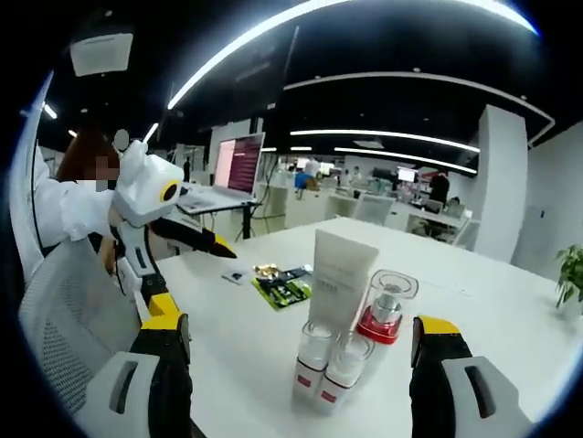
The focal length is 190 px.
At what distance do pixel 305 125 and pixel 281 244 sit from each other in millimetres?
4941

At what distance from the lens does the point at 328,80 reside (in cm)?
261.6

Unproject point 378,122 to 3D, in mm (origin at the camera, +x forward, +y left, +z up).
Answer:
(3931, -2073, 2371)

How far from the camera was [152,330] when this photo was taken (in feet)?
0.217

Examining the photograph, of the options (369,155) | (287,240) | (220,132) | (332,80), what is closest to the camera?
(287,240)

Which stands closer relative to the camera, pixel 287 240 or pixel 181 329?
pixel 181 329

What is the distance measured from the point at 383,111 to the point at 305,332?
448.7 centimetres

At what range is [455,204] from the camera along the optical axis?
2734 mm

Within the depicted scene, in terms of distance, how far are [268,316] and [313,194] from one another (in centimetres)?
268.0

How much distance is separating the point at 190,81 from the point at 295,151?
3.534 metres

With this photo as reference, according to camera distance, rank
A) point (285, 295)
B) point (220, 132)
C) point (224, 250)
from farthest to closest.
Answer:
point (220, 132)
point (285, 295)
point (224, 250)

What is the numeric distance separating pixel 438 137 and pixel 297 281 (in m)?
4.948

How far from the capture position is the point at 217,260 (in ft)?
1.627

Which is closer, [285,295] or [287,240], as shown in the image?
[285,295]

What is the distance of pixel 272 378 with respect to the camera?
0.180m

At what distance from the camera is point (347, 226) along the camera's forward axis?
100.5 cm

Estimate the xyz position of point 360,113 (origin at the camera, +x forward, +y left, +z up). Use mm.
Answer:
(3798, -1553, 2467)

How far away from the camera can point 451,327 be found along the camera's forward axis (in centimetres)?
6.1

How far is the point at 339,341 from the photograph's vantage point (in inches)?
4.83

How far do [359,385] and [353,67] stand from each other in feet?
10.496

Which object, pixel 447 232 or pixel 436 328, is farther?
pixel 447 232

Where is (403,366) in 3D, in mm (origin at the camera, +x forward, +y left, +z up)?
(184, -161, -214)

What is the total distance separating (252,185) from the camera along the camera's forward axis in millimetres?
672
